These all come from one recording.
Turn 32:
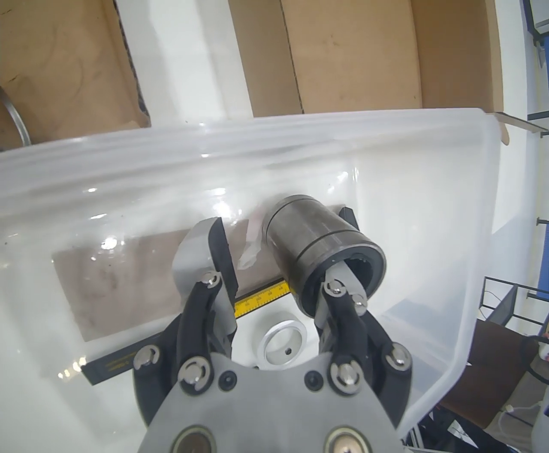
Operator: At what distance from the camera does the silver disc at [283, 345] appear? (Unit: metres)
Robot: 0.192 m
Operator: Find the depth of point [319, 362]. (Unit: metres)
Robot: 0.064 m
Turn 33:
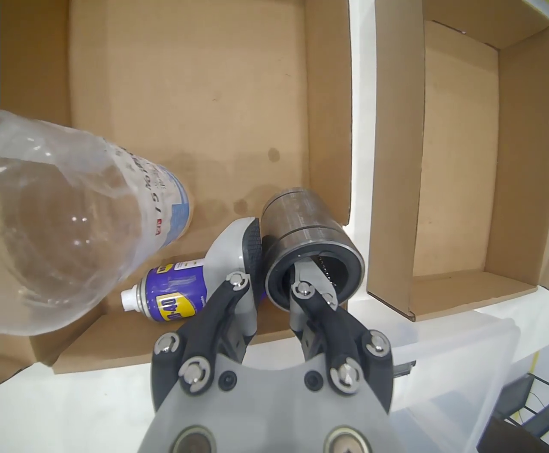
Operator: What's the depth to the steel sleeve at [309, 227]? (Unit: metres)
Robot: 0.113 m
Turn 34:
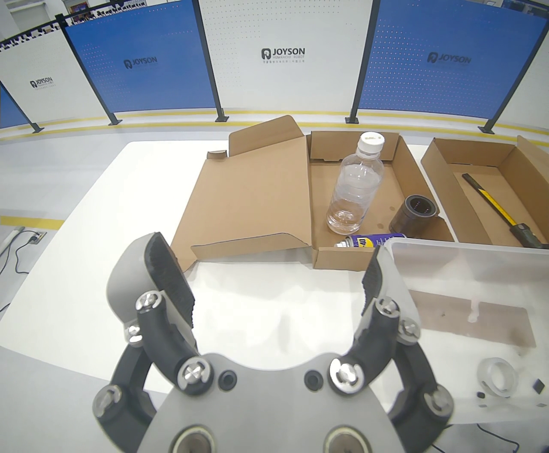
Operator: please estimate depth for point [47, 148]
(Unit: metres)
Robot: 2.321 m
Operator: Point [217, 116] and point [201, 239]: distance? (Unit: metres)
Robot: 2.497 m
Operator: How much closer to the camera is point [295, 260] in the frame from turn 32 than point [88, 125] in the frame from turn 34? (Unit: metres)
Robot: 2.461 m
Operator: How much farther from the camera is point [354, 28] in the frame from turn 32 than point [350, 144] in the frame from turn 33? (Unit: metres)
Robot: 0.024 m
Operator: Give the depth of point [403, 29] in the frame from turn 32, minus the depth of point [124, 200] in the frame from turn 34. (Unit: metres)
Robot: -0.305 m
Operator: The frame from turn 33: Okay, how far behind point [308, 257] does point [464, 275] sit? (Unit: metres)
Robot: 0.150 m
